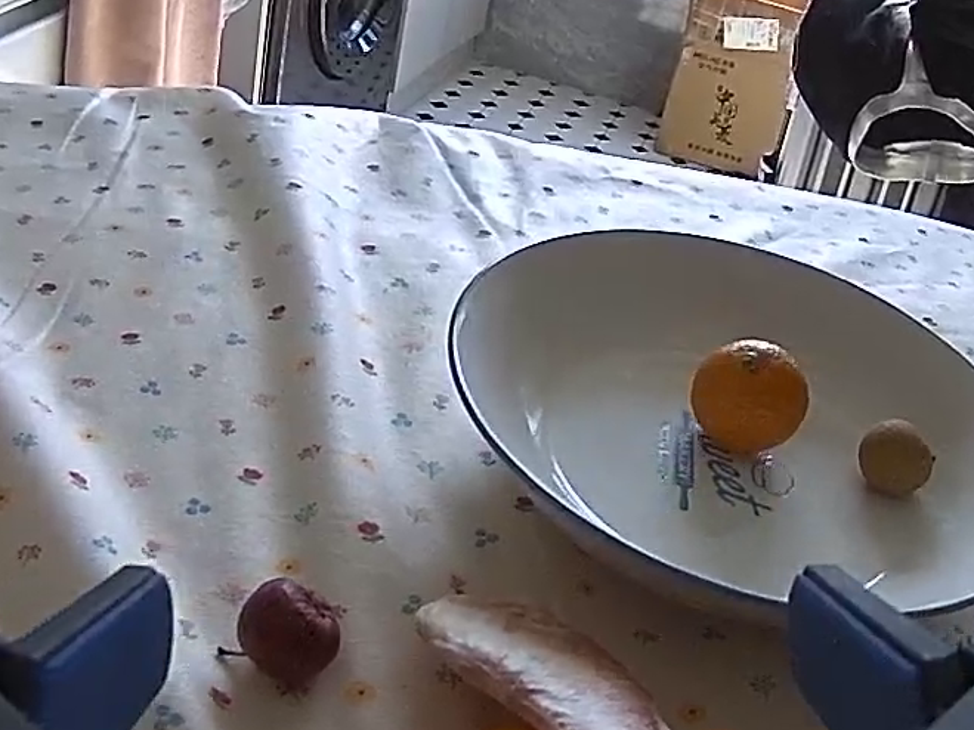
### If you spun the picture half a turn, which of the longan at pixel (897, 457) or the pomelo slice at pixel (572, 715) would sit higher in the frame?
the pomelo slice

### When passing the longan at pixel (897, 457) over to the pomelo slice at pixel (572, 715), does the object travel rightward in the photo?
no

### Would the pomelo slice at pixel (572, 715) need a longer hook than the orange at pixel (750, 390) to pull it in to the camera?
no

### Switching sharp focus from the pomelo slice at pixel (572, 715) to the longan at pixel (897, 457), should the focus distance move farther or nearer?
farther

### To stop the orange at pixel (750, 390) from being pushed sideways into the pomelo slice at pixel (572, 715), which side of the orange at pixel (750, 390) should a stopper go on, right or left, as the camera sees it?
left

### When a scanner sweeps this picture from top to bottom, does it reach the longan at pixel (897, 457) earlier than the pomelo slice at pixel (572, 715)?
yes

